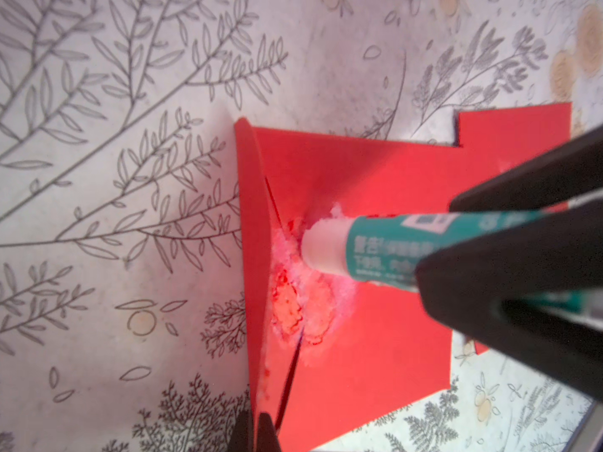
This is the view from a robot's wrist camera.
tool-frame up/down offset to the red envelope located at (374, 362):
Up: 0.1 inches.
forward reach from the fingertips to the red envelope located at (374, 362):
0.9 inches.
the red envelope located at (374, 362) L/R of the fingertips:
Right.
